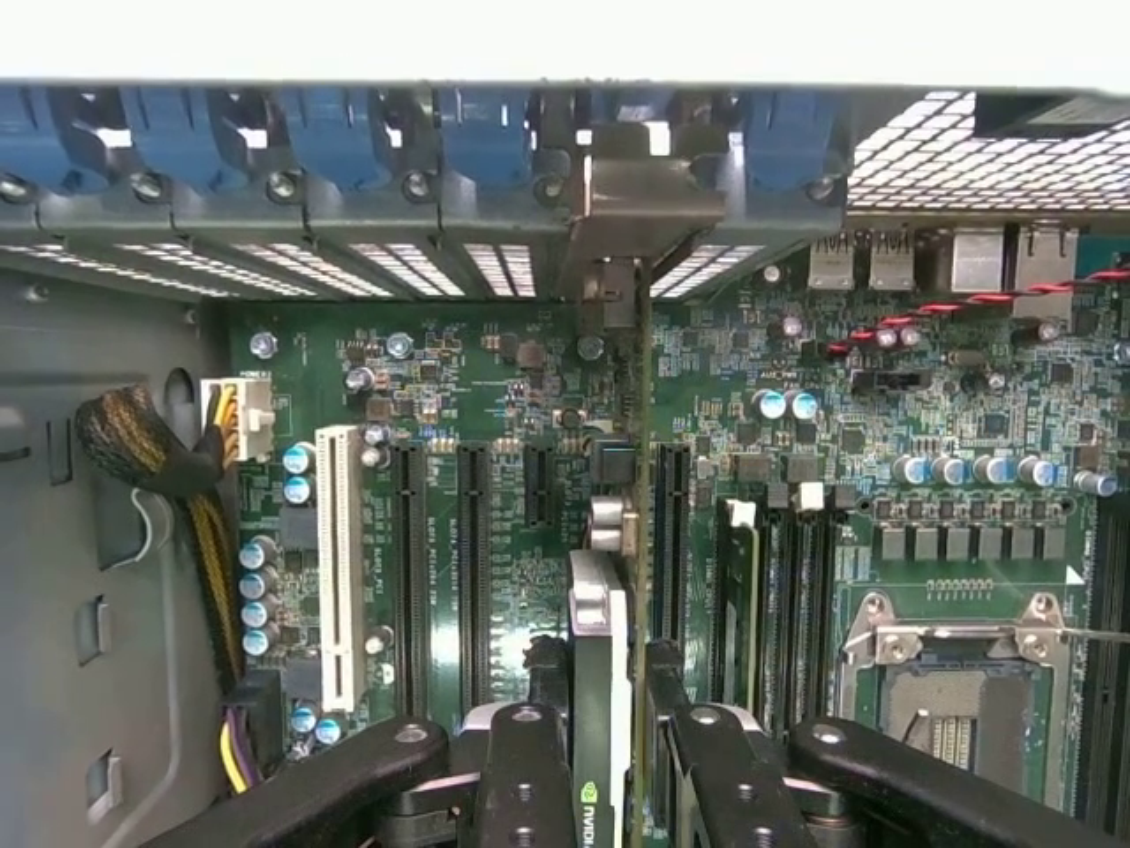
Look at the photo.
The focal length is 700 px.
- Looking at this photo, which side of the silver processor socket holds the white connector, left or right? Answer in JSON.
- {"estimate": "left"}
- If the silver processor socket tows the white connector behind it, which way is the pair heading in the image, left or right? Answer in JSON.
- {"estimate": "right"}
